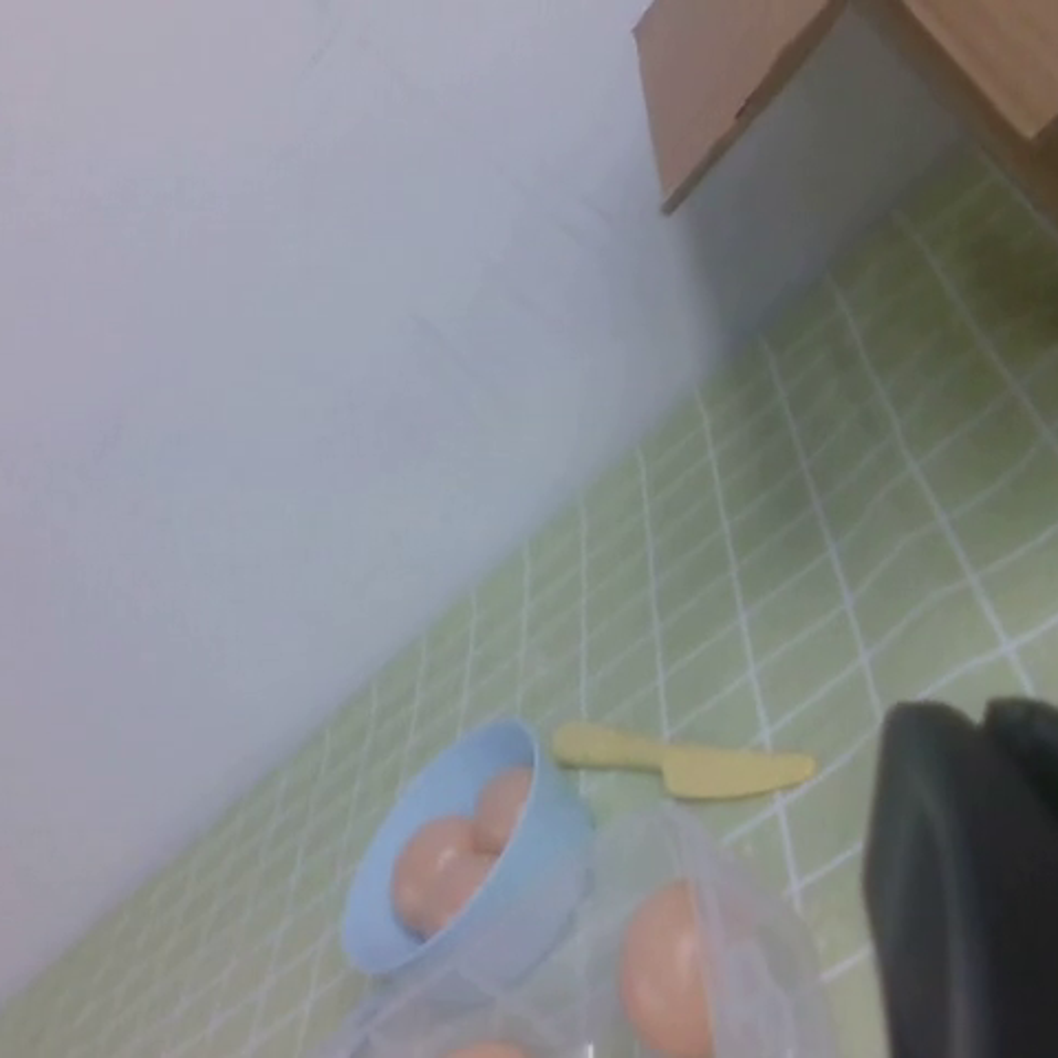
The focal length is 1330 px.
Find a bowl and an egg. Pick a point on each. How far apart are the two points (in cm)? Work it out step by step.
Bowl: at (554, 825), depth ≈ 51.5 cm
Egg: at (505, 792), depth ≈ 53.4 cm
Difference in the image plane ≈ 2.0 cm
Depth difference = 53.4 - 51.5 = 1.9 cm
Distance = √(difference in the image plane² + depth difference²) = √(2.0² + 1.9²) = 2.8 cm
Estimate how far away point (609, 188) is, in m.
0.710
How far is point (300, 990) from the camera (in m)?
0.682
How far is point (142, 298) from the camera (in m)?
0.750
